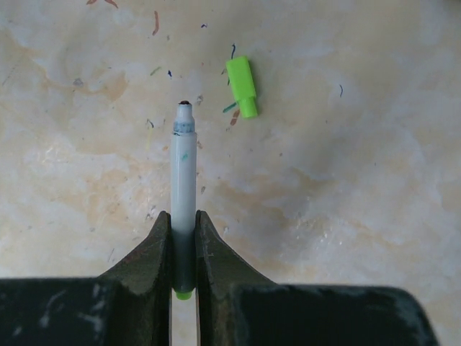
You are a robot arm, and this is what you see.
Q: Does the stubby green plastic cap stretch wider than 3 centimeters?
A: No.
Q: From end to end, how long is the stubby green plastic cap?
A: 3.5 centimeters.
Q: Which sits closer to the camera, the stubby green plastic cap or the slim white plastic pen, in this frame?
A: The slim white plastic pen.
